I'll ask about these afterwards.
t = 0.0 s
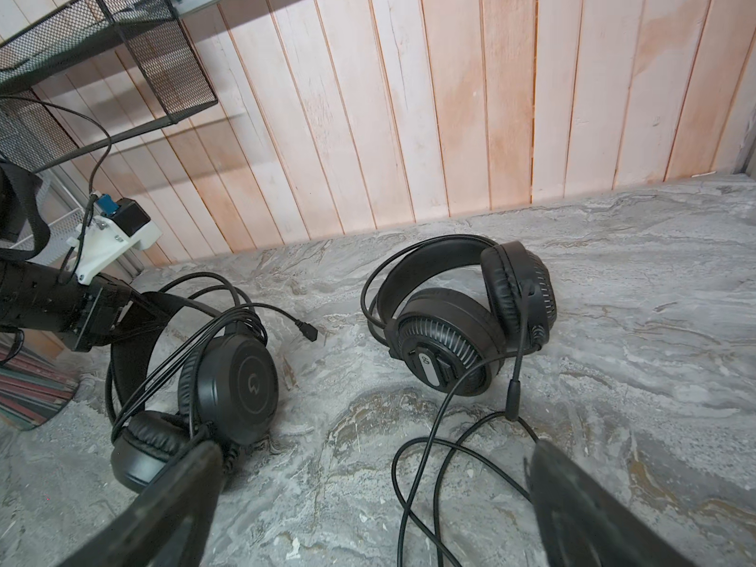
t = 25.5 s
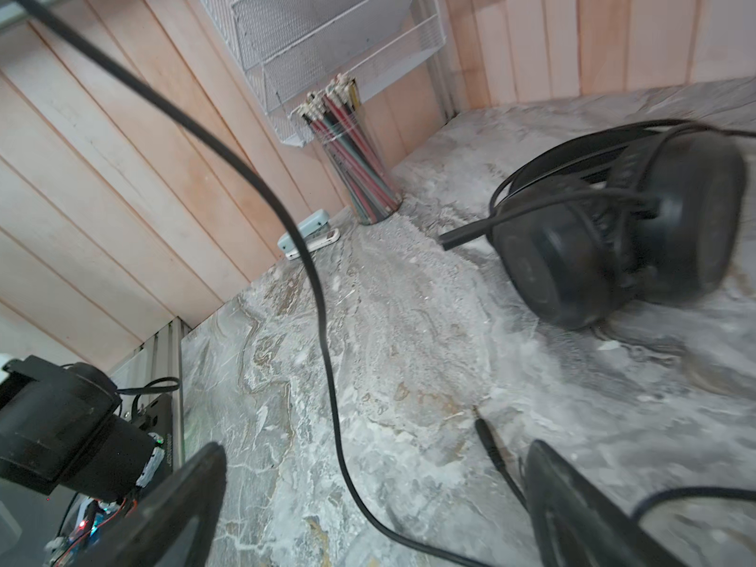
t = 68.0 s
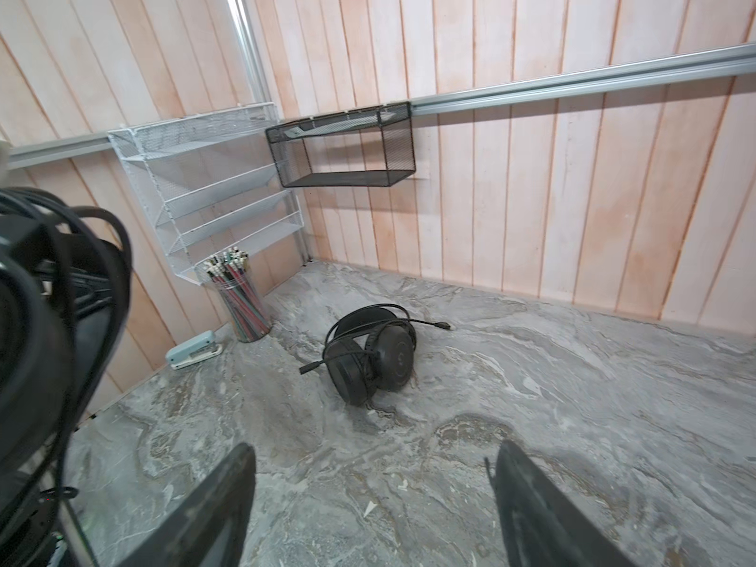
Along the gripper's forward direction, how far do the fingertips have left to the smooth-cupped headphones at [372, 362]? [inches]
12.4 in.
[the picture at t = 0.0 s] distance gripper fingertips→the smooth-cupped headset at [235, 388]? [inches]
9.2 in.
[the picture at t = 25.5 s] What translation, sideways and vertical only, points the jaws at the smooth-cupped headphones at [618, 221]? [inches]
5.5 in right and 1.3 in up.
